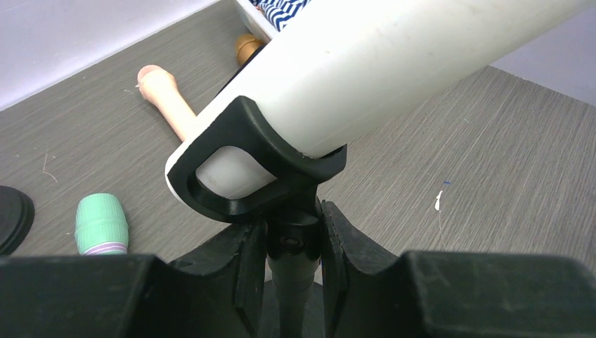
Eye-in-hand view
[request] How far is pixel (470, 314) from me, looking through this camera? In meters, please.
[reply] 0.030 m
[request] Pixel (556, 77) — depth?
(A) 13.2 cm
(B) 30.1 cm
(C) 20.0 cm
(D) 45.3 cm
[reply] D
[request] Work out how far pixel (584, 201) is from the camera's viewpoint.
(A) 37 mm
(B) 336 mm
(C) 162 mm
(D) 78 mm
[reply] B
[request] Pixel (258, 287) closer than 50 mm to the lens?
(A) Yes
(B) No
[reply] B
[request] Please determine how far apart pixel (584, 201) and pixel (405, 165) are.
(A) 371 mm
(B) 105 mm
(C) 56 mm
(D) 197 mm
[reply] D
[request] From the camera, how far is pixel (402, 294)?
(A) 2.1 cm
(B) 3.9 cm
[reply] B
